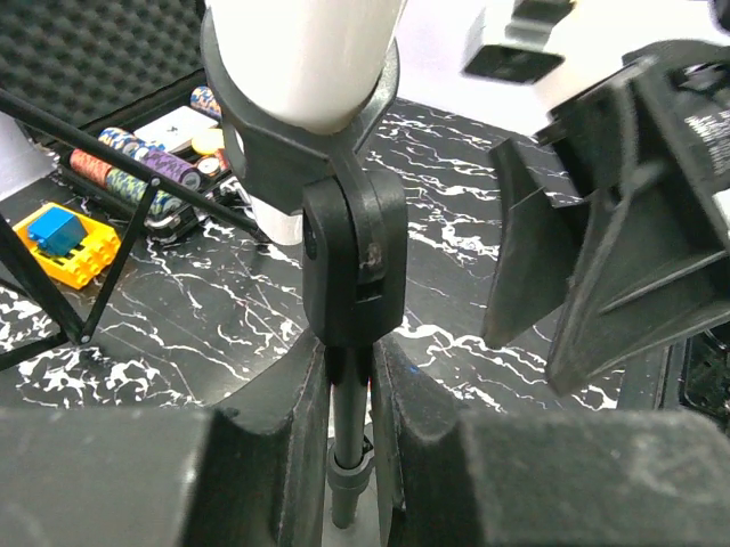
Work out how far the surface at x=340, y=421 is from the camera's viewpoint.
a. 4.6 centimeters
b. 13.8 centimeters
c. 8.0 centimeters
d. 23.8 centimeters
b
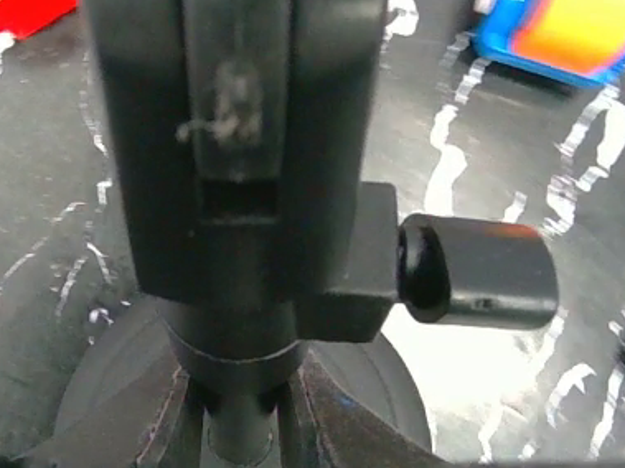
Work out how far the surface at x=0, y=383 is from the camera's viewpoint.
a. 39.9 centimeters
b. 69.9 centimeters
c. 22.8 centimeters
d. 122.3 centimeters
c
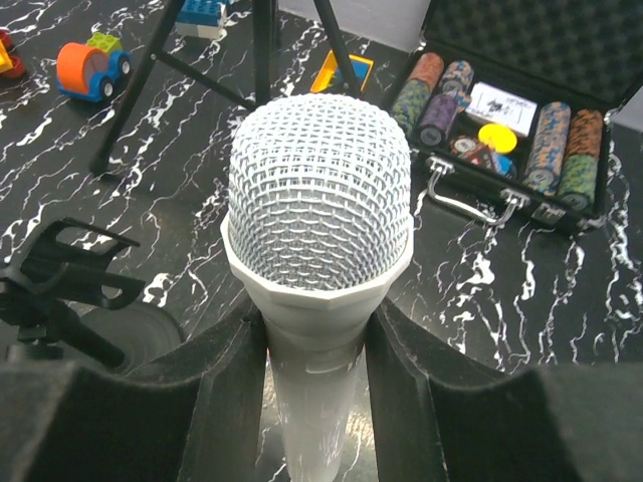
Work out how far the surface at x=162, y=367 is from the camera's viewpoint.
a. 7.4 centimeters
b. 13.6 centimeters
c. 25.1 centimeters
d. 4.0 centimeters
a
